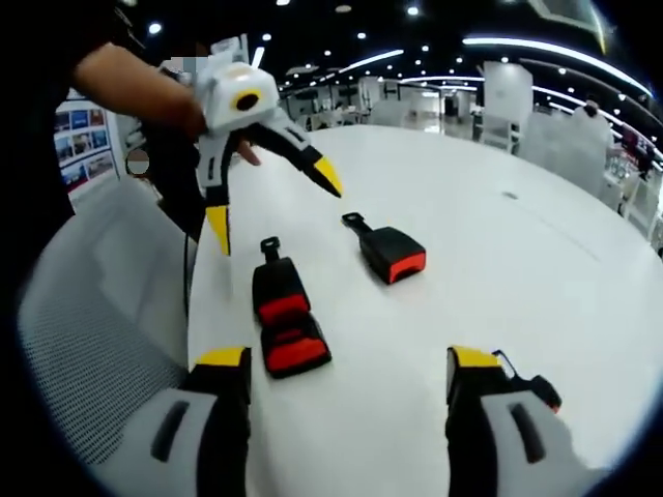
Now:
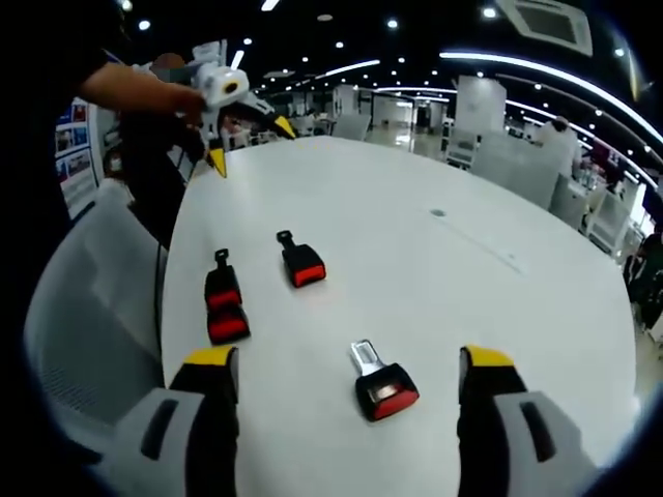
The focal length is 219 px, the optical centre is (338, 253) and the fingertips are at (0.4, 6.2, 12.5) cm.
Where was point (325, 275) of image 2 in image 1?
[424, 267]
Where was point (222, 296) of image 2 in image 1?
[280, 303]
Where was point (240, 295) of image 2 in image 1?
[307, 299]
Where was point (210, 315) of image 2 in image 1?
[266, 330]
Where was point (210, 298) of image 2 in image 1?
[263, 306]
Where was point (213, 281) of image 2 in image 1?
[263, 280]
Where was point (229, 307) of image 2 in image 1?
[295, 319]
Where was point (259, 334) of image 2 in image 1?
[345, 356]
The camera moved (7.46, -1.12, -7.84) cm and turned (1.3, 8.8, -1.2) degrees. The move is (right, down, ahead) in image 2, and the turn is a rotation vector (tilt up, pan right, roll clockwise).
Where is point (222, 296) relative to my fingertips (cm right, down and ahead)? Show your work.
In image 1: (280, 303)
Lens distortion: too large to triangulate
Depth ≈ 25.0 cm
Right of the camera ≈ -15.1 cm
Down from the camera ≈ 5.6 cm
Offset = (right, down, depth) - fingertips = (-15.1, 5.6, 25.0) - (0.4, 6.2, 12.5) = (-15.5, -0.6, 12.5) cm
Would the fingertips close on that exact spot? no
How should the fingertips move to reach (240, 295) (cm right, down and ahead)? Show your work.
In image 1: (307, 299)
Lens distortion: too large to triangulate
Depth ≈ 26.9 cm
Right of the camera ≈ -13.2 cm
Down from the camera ≈ 5.7 cm
Offset = (right, down, depth) - fingertips = (-13.2, 5.7, 26.9) - (0.4, 6.2, 12.5) = (-13.6, -0.5, 14.4) cm
Would the fingertips close on that exact spot? no
